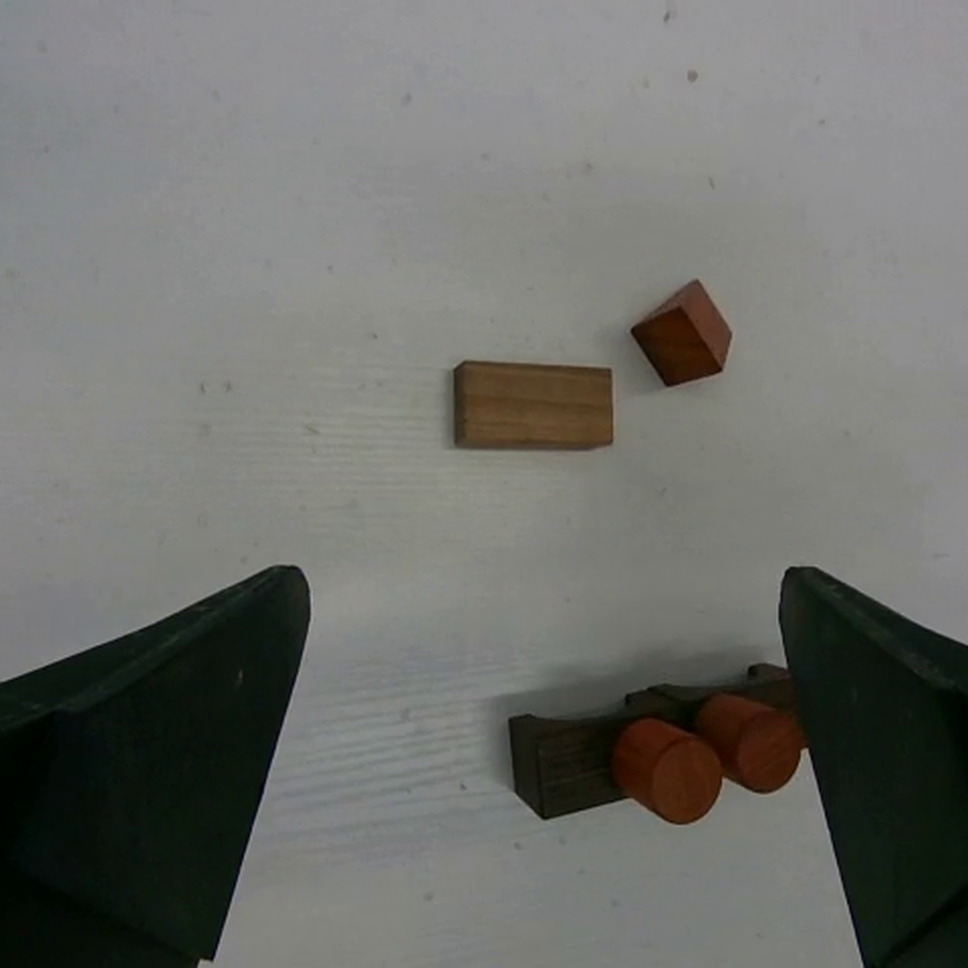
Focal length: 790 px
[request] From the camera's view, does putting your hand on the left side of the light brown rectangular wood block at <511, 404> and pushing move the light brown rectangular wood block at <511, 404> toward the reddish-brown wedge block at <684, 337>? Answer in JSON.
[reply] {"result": "yes"}
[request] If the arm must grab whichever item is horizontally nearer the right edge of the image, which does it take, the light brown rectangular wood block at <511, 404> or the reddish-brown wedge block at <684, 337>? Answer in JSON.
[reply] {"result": "the reddish-brown wedge block"}
